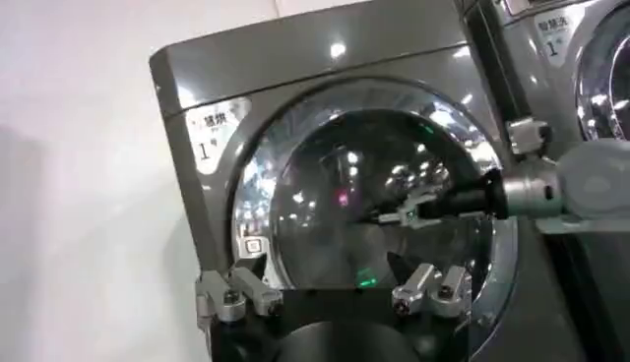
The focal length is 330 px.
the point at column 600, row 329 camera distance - 0.666 m.
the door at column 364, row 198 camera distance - 0.655 m.
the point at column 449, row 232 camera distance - 0.663 m.
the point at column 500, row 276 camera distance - 0.625 m.
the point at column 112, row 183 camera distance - 1.260 m.
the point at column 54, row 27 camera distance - 1.373 m.
